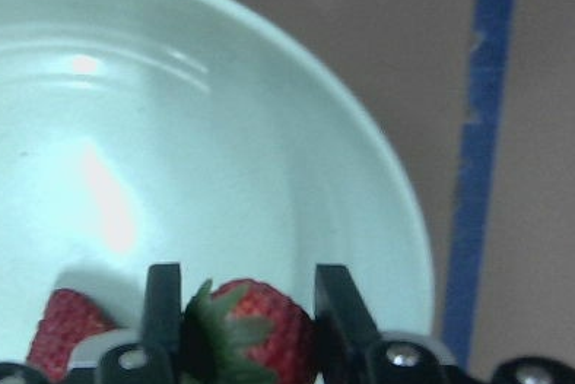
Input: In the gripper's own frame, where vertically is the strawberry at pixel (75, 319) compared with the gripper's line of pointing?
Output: 21 mm down
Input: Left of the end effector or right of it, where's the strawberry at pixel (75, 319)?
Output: left
